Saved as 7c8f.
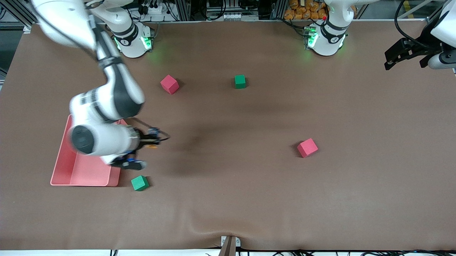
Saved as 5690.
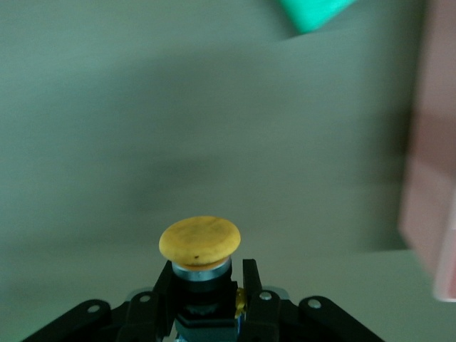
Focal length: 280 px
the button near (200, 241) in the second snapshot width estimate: 1.5 inches.
